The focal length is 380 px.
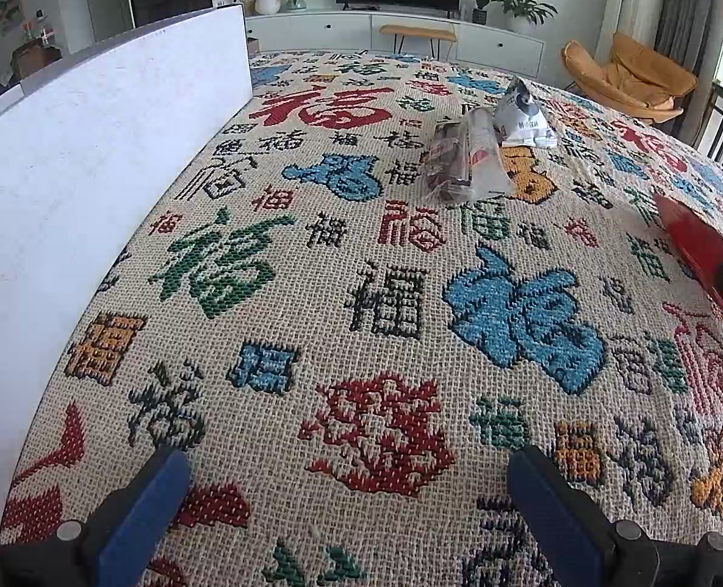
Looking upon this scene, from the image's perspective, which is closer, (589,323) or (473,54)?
(589,323)

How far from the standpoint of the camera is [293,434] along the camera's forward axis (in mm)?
111

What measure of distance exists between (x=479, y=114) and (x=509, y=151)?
0.125 ft

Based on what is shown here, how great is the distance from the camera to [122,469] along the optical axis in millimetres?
97

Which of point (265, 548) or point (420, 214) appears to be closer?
point (265, 548)

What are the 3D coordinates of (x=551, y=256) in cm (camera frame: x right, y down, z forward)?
(9.6, -2.1, 17.3)

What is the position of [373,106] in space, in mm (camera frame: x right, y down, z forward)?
(11, -163, 298)

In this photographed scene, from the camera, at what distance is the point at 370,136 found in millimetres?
252

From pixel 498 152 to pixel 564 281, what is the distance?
0.306ft

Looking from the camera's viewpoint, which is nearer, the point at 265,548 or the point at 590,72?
the point at 265,548

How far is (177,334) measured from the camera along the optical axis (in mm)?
135

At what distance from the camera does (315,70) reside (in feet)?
1.29

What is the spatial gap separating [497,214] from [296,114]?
0.19m

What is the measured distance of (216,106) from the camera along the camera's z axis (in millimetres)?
251

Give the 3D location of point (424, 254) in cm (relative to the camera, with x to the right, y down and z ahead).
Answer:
(2.8, -1.8, 16.9)

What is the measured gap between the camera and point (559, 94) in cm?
41.4

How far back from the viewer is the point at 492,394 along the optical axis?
0.12m

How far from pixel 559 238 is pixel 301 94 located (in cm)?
26.8

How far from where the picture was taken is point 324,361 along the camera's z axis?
129 millimetres

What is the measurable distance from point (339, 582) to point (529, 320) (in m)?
0.12

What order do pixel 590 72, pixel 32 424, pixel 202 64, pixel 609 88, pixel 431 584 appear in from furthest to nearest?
pixel 590 72 > pixel 609 88 > pixel 202 64 > pixel 32 424 > pixel 431 584

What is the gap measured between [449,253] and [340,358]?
7.5 cm

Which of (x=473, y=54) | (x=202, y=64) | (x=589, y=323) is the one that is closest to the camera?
(x=589, y=323)
